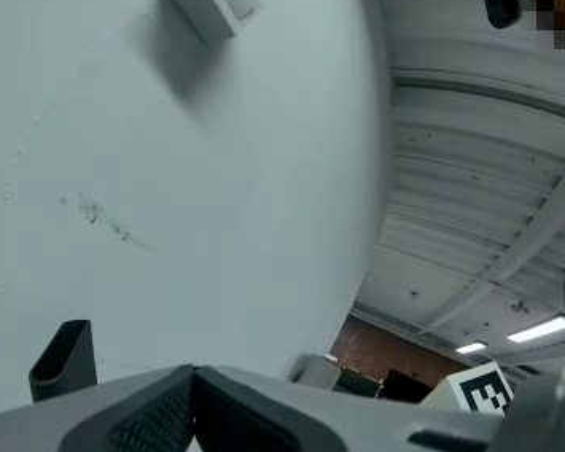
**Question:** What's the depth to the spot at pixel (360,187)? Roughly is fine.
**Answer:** Estimated at 108 centimetres.

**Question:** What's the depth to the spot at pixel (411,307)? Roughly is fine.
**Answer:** Estimated at 479 centimetres.

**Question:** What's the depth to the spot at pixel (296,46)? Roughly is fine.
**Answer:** Estimated at 41 centimetres.

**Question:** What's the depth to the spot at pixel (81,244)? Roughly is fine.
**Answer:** Estimated at 16 centimetres.

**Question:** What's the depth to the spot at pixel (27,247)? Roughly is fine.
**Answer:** Estimated at 12 centimetres.

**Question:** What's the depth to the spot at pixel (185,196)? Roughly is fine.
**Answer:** Estimated at 26 centimetres.

